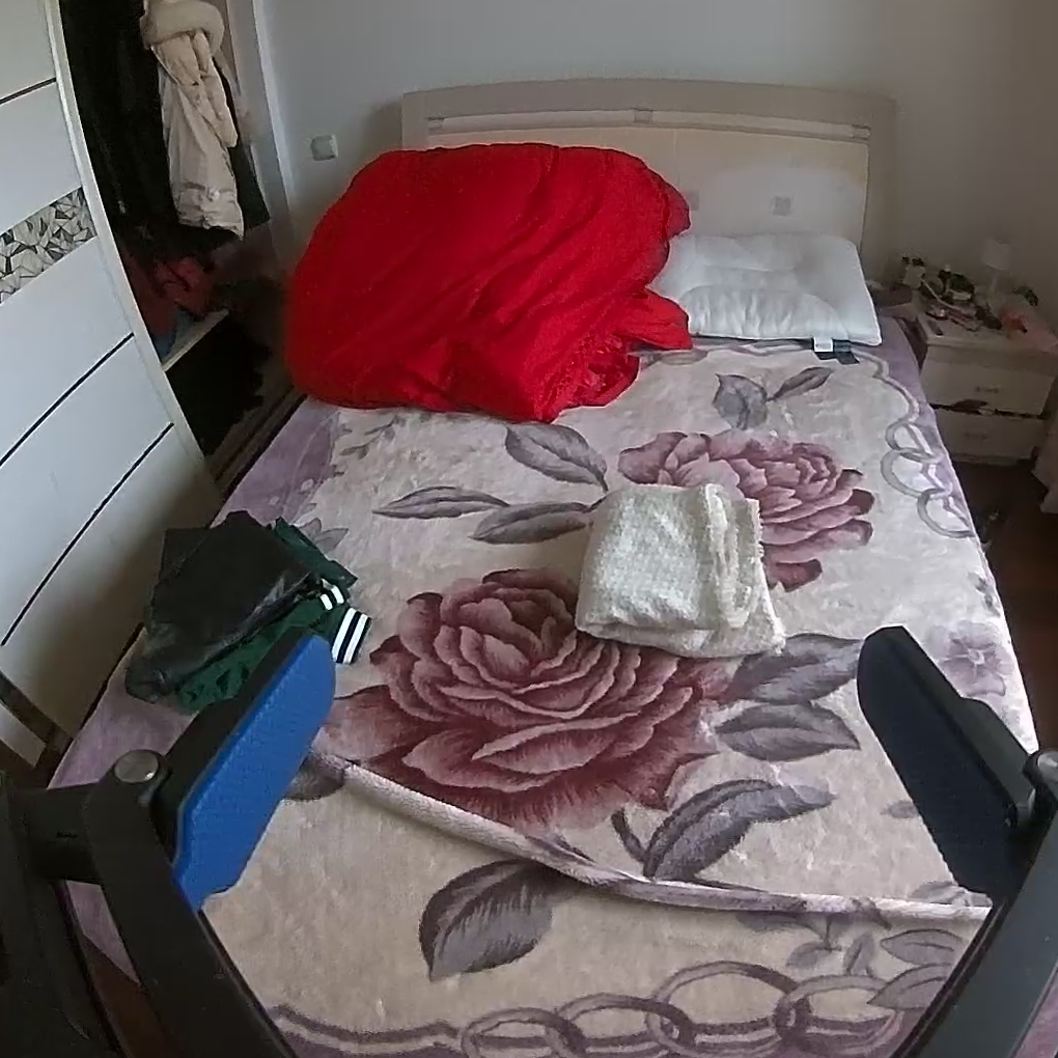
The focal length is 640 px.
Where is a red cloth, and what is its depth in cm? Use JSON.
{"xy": [485, 280], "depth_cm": 121.9}
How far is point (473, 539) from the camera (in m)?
0.978
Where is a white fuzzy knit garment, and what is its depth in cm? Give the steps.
Pixel: (670, 575)
Edges: (583, 569), (763, 569)
Size in pixels = 763 - 583 = 180 px
Actual size: about 23.7 cm
Distance = focal length * actual size / size in pixels = 640 * 23.7 / 180 = 84.3 cm
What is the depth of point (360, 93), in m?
1.628
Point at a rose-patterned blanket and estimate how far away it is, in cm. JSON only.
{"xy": [544, 852], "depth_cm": 57.0}
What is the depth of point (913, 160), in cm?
151.3
